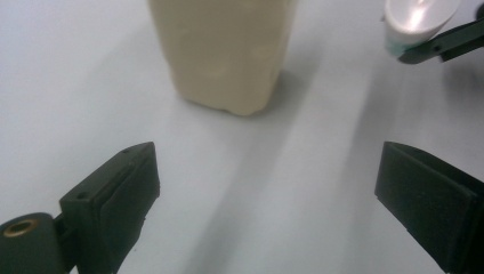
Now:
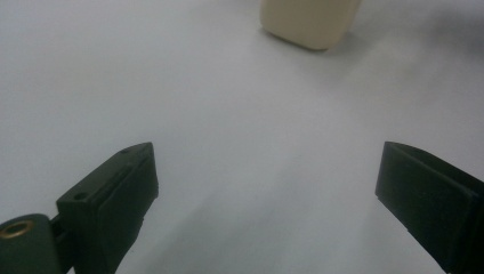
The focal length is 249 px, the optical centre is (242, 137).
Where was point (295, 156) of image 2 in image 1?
out of view
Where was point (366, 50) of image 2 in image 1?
[302, 98]
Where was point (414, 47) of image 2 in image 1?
[352, 79]
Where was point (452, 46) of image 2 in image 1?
[389, 68]
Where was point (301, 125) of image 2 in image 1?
[238, 244]
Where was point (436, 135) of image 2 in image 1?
[378, 215]
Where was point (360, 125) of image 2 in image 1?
[300, 224]
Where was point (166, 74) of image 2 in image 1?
hidden
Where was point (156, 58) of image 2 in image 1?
[54, 178]
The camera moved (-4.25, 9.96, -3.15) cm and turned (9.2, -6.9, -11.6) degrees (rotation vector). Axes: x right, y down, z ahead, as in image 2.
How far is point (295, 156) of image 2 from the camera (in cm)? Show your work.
Same point in image 1: out of view, so can't triangulate
Depth ≈ 15.6 cm
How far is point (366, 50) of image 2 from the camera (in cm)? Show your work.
Same point in image 1: (302, 98)
Lens distortion: small
Corrected for the turn = (302, 98) rotated by (-9.2, 6.9, 11.6) degrees = (337, 154)
Parallax in y = 154 − 50 = 104 px
Pixels from centre = 154 − 137 = 17 px
Depth = (focal length × move down − pixels from centre × move ahead) / parallax = (249 × 9.96 − 17 × (-3.15)) / 104 = (2480.04 − (-53.55)) / 104 = 2533.59 / 104 = 24.4 cm
